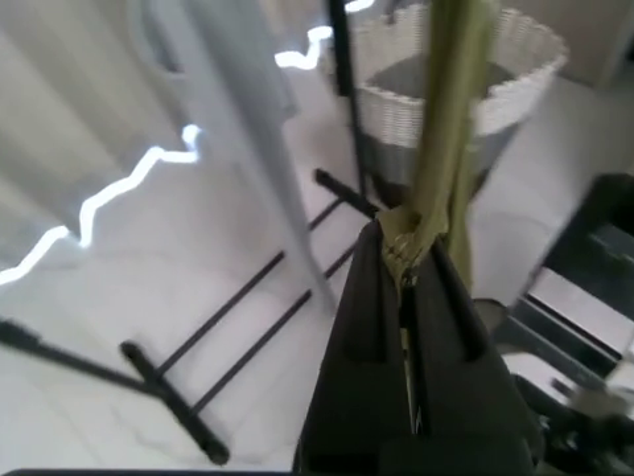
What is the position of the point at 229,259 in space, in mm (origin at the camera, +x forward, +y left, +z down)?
(1259, 246, 64)

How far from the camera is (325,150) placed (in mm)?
1416

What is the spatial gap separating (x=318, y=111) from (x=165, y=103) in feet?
1.61

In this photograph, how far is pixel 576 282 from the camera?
547mm

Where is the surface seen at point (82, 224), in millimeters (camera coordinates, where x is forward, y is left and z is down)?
(1386, 714, -41)

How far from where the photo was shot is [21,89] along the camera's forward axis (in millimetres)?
1124

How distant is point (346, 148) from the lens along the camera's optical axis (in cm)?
140.4

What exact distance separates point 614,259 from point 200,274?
1013 millimetres

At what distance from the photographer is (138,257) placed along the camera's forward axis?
1.30 m

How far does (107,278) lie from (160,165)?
0.41 metres

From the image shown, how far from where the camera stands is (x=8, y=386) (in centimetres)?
115.6

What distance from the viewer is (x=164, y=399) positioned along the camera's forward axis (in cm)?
102.1

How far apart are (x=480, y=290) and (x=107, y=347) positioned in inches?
38.75

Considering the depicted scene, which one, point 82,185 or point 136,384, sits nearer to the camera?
point 136,384

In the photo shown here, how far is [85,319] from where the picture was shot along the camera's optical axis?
122.7cm

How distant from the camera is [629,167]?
3.953ft

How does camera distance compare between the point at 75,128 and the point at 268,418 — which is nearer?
the point at 268,418

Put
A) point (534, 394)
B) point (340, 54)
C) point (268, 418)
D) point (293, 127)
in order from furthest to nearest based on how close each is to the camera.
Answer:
point (293, 127) → point (268, 418) → point (340, 54) → point (534, 394)

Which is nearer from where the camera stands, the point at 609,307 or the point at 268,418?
the point at 609,307

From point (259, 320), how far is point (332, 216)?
365mm

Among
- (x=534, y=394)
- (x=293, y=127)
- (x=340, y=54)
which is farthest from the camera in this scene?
(x=293, y=127)

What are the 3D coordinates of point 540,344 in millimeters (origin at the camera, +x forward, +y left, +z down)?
(529, -289, 138)

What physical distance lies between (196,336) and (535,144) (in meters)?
1.15
